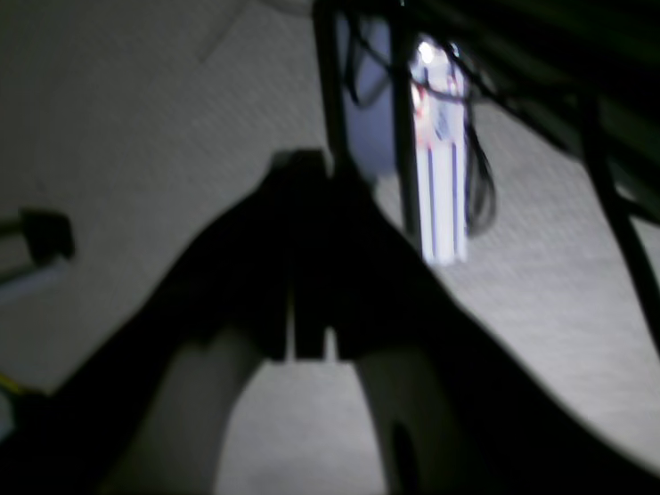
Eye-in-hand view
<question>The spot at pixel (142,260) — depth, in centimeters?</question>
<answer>The camera is 91.0 cm from the spot at pixel (142,260).</answer>
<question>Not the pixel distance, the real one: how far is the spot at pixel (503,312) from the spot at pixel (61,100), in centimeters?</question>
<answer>About 88.4 cm.</answer>
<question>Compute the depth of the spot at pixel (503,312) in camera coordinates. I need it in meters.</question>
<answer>0.979 m from the camera.</answer>
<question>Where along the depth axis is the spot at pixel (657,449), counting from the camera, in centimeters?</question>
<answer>Close to 124.4 cm.</answer>
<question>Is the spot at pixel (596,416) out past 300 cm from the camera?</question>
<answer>Nope.</answer>
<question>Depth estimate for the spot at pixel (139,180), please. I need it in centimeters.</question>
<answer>About 81.9 cm.</answer>
